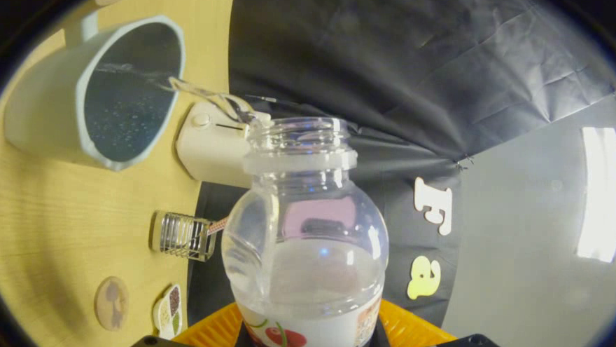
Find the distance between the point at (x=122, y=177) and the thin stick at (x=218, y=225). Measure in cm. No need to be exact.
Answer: 16 centimetres.
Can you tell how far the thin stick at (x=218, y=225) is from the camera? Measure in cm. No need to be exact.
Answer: 30 centimetres.
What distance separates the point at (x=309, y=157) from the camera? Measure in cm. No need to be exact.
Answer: 8 centimetres.
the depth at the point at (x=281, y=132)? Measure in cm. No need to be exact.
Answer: 8 centimetres.
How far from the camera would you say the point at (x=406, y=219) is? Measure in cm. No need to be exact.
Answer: 100 centimetres.
